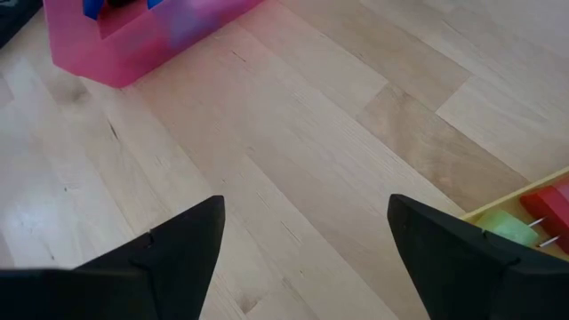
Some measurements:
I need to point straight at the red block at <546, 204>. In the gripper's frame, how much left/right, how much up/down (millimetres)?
You'd move 155 millimetres right and 34 millimetres down.

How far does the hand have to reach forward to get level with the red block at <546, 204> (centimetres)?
Looks like 6.5 centimetres.

